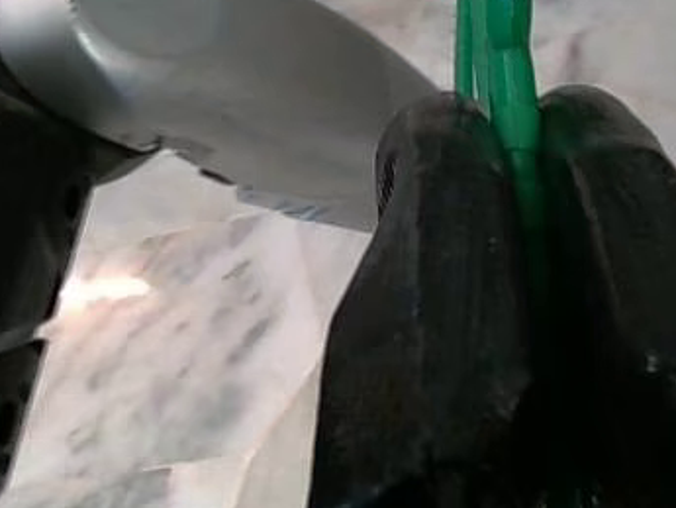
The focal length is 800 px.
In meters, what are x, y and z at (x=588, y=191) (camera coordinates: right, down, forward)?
(0.022, -0.005, 0.067)

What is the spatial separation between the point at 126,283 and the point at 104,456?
218mm

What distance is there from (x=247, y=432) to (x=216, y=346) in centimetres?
11.6

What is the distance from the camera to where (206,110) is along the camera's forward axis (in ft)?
0.937

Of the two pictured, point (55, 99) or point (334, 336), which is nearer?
point (334, 336)

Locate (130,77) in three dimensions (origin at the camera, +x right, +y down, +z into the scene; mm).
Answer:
(-68, -58, 266)

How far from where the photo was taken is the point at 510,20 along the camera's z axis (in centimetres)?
8.2

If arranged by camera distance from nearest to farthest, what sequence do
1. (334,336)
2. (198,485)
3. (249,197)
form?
(334,336) < (249,197) < (198,485)

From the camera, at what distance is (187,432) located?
3.114ft

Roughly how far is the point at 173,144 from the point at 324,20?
0.079 meters

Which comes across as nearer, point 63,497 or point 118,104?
point 118,104

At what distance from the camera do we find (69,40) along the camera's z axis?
0.259 metres

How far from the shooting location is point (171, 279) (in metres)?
1.049

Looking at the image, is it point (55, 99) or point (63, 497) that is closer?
point (55, 99)

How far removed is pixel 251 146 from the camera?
0.306 m

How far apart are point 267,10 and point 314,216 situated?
0.106 m

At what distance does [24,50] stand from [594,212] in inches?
9.47

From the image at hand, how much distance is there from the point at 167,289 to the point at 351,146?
75.3 cm

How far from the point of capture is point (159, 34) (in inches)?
10.65

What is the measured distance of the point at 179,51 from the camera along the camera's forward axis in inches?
10.71

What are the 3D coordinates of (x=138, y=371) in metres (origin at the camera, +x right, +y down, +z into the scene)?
(-0.239, 0.140, 1.007)

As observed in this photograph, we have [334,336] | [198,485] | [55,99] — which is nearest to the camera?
[334,336]

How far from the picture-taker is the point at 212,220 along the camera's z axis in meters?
1.064
